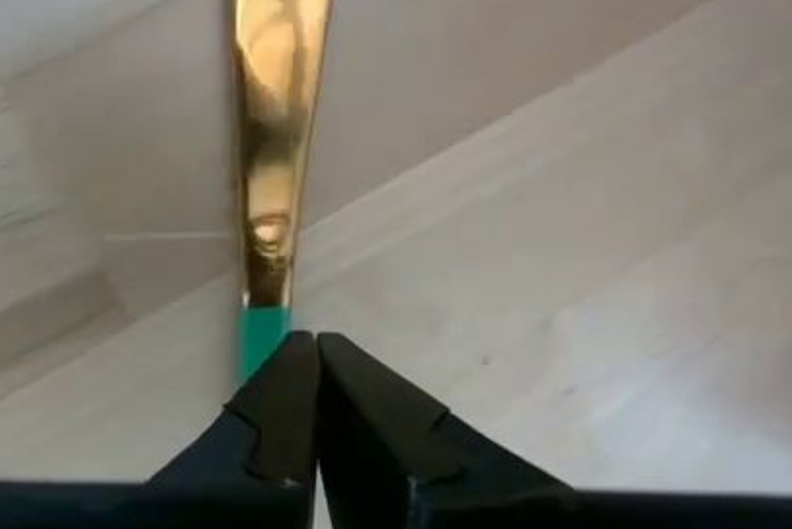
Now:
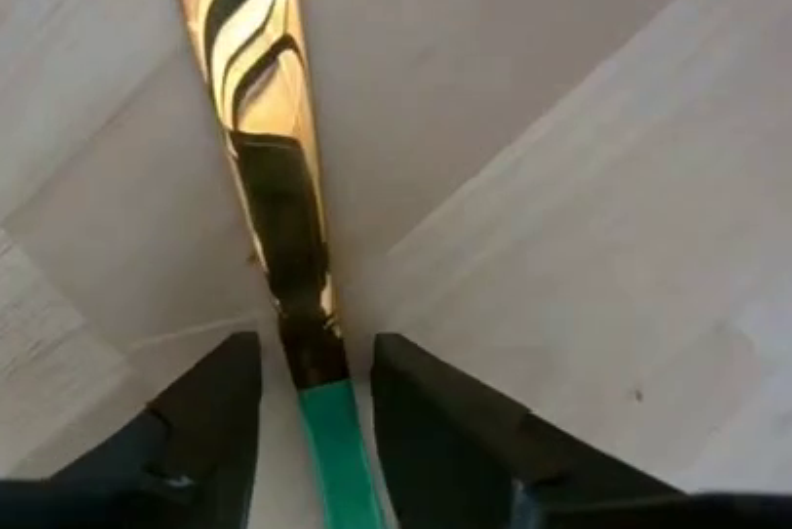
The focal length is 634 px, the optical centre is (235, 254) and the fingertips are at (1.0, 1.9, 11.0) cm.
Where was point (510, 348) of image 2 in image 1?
[406, 305]
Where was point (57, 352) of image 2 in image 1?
[27, 228]
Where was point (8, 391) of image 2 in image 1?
out of view
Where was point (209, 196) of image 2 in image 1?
[202, 123]
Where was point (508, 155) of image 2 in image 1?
[457, 149]
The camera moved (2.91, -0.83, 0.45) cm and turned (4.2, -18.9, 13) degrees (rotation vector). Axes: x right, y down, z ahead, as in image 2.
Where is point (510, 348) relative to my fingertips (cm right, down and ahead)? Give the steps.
In image 1: (406, 305)
Lens distortion: small
Corrected for the turn = (406, 305) rotated by (-4.2, 18.9, -13) degrees = (678, 291)
Parallax in x = 678 - 510 = 168 px
Pixels from centre = 678 - 235 = 443 px
Depth = (focal length × move right - pixels from centre × move ahead) / parallax = (634 × 2.91 - 443 × 0.45) / 168 = (1844.94 - 199.35) / 168 = 1645.59 / 168 = 9.8 cm
Right of the camera = (x - centre x) × depth / focal length = (510 - 235) × 9.8 / 634 = 4.3 cm
Down from the camera = (y - centre y) × depth / focal length = (348 - 254) × 9.8 / 634 = 1.5 cm
From the fingertips = (right, down, depth) - fingertips = (4.3, 1.5, 9.8) - (1.0, 1.9, 11.0) = (3.3, -0.4, -1.2) cm
Would closing now pinch that exact spot? maybe
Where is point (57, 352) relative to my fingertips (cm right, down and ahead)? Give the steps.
In image 1: (27, 228)
Lens distortion: small
Corrected for the turn = (27, 228) rotated by (-4.2, 18.9, -13) degrees = (246, 297)
Parallax in x = 246 - 57 = 189 px
Pixels from centre = 246 - 235 = 11 px
Depth = (focal length × move right - pixels from centre × move ahead) / parallax = (634 × 2.91 - 11 × 0.45) / 189 = (1844.94 - 4.95) / 189 = 1839.99 / 189 = 9.7 cm
Right of the camera = (x - centre x) × depth / focal length = (57 - 235) × 9.7 / 634 = -2.7 cm
Down from the camera = (y - centre y) × depth / focal length = (352 - 254) × 9.7 / 634 = 1.5 cm
From the fingertips = (right, down, depth) - fingertips = (-2.7, 1.5, 9.7) - (1.0, 1.9, 11.0) = (-3.7, -0.4, -1.3) cm
Would closing now pinch that exact spot? maybe
